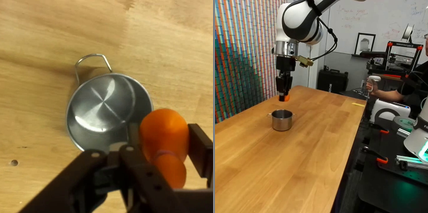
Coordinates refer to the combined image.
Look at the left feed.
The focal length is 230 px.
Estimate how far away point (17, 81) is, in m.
0.273
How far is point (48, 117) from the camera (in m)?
0.294
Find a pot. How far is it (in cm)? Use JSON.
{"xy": [104, 108], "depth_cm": 29.0}
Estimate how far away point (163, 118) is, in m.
0.161
